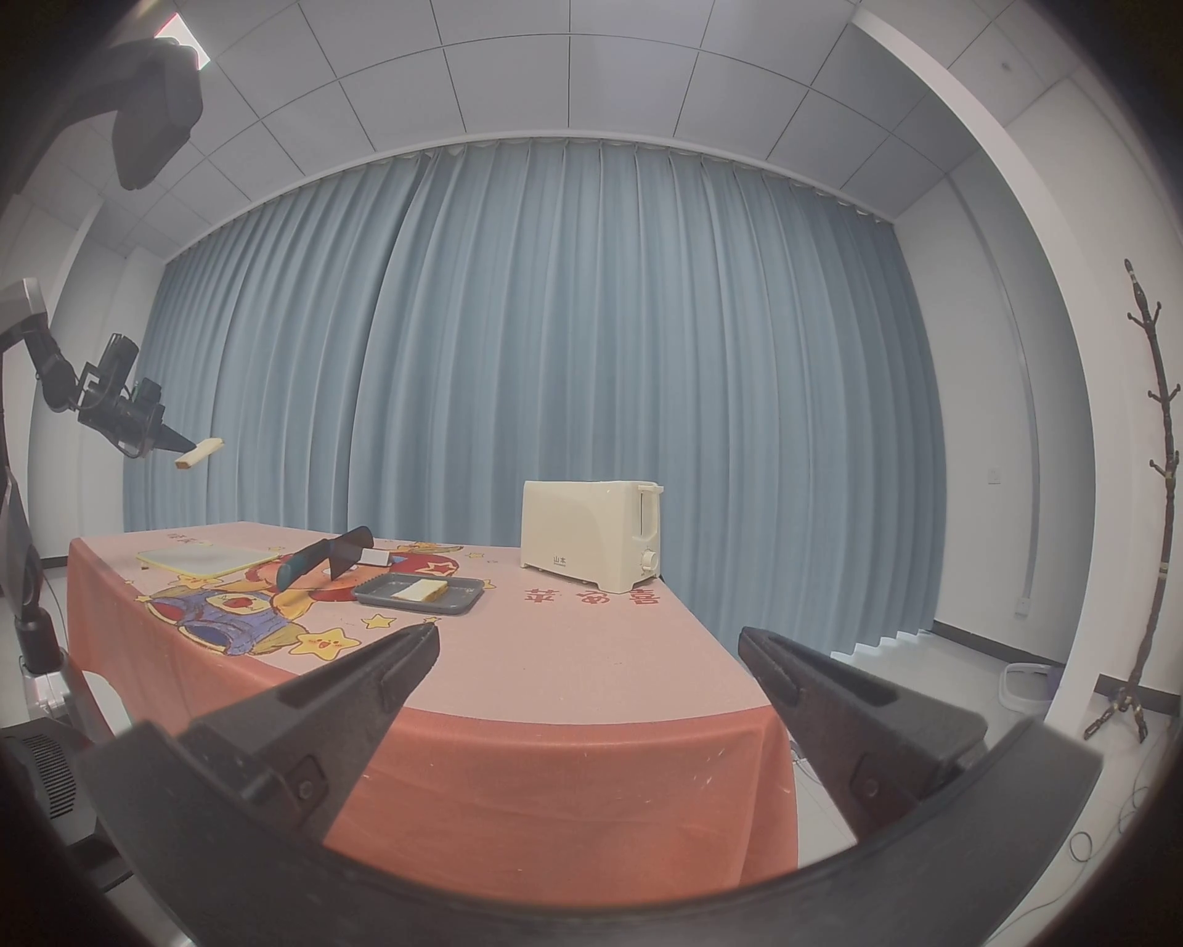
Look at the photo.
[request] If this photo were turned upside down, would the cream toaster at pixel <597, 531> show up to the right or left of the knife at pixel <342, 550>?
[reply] left
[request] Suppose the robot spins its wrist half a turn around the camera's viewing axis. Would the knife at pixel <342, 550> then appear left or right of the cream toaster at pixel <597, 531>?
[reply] right
